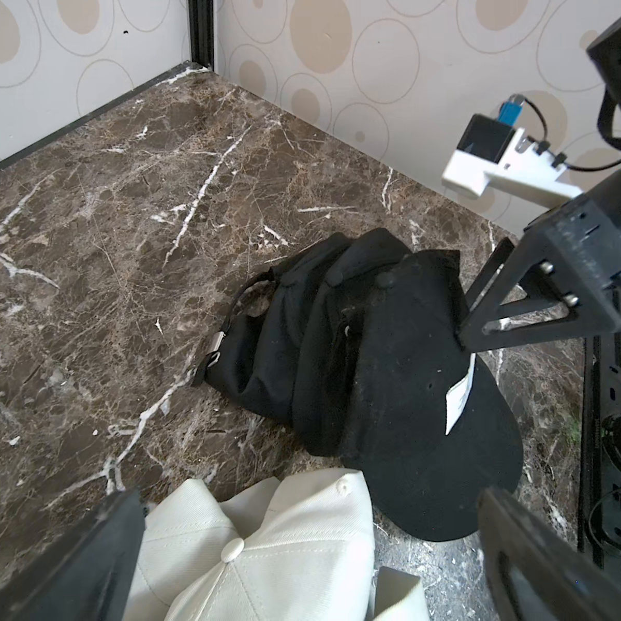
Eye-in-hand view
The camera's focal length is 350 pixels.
Question: The tag, left of the hand or right of it?
Answer: right

Question: How far away along the pointing direction is the tag from the gripper fingertips in millimetres? Just the number.
Answer: 136

